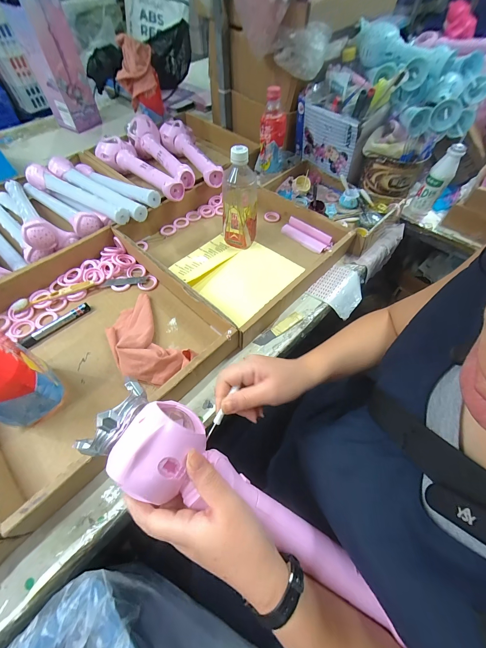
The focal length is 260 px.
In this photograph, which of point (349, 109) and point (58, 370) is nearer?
point (58, 370)

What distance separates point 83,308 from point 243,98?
0.686m

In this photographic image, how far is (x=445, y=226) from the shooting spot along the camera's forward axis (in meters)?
0.617

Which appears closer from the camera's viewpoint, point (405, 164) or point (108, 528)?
point (108, 528)

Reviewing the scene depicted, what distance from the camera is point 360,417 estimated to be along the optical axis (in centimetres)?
29.8

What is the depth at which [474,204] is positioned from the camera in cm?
56.5

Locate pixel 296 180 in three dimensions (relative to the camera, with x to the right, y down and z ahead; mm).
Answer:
(138, -373, 668)

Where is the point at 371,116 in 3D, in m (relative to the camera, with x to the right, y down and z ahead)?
(0.279, -0.453, 0.562)

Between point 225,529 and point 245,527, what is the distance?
0.016 metres

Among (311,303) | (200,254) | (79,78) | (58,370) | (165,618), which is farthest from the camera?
(79,78)

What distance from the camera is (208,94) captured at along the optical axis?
100.3 cm

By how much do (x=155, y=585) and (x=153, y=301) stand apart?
40.2 cm

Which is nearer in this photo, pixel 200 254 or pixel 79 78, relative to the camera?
pixel 200 254

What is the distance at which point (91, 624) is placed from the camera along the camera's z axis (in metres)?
0.245

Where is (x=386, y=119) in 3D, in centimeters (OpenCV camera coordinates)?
(33.7, -47.8, 60.3)

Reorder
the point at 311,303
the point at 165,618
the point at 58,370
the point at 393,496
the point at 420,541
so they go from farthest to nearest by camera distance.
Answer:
the point at 311,303
the point at 58,370
the point at 165,618
the point at 393,496
the point at 420,541

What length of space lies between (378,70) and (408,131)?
16.1 centimetres

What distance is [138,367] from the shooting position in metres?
0.377

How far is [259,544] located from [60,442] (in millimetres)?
304

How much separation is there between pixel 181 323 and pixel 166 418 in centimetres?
25.1

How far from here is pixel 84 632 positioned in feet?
0.796

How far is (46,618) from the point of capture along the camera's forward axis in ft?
0.833

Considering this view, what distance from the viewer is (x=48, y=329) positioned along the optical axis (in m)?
0.443
